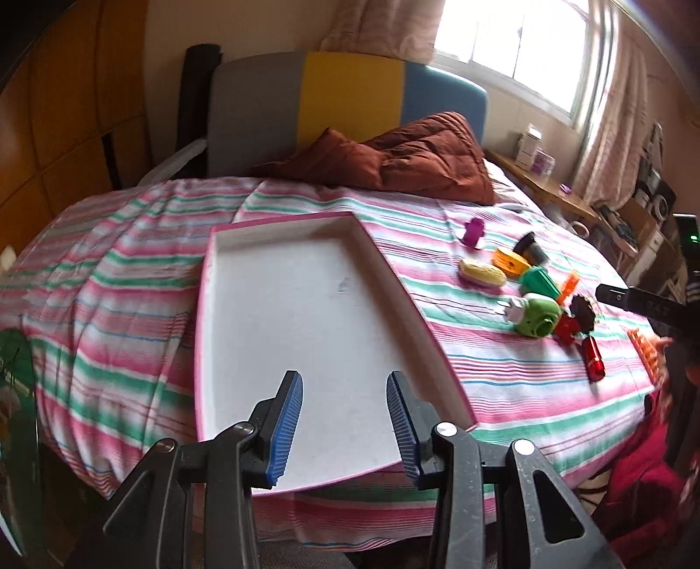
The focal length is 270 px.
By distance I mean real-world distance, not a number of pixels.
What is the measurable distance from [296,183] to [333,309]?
1.067ft

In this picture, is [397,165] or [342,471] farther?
[397,165]

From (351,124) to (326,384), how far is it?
955 millimetres

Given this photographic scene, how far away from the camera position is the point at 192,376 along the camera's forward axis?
0.198 metres

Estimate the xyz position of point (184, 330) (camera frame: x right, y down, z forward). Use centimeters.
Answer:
(-15.2, 2.3, 22.4)

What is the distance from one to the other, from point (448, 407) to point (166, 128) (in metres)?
1.605

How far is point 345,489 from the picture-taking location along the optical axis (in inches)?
6.14

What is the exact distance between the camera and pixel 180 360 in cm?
20.5

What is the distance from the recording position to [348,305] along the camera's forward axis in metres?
0.267

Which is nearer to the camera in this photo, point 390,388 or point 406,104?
point 390,388

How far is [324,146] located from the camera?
416 mm

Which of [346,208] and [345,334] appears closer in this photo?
[345,334]

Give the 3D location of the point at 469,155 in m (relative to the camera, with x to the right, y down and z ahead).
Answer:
(0.307, -0.370, 0.534)

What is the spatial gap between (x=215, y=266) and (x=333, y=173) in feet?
0.933

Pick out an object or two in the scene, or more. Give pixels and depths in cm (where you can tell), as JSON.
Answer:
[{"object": "dark cylinder", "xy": [530, 247], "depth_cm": 36.8}, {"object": "shallow rectangular tray", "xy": [438, 350], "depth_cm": 20.7}, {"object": "orange wedge", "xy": [510, 261], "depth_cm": 36.1}, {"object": "glossy red tube", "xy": [594, 359]}]

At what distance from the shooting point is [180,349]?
212 millimetres

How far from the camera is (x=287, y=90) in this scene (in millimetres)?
734

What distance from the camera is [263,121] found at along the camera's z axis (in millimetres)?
801
